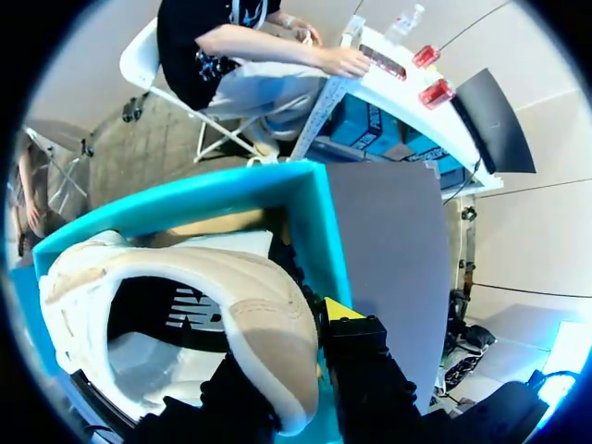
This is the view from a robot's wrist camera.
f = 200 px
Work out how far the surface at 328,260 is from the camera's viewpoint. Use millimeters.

About 124 millimeters from the camera.

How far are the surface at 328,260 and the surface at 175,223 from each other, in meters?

Roughly 0.179 meters.

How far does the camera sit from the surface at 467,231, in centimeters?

The camera is 146.4 centimeters from the surface at 467,231.

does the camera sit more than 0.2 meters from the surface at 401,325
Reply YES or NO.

YES.

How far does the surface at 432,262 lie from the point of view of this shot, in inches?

The surface at 432,262 sits about 12.7 inches away.

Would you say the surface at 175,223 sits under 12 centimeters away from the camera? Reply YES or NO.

NO.

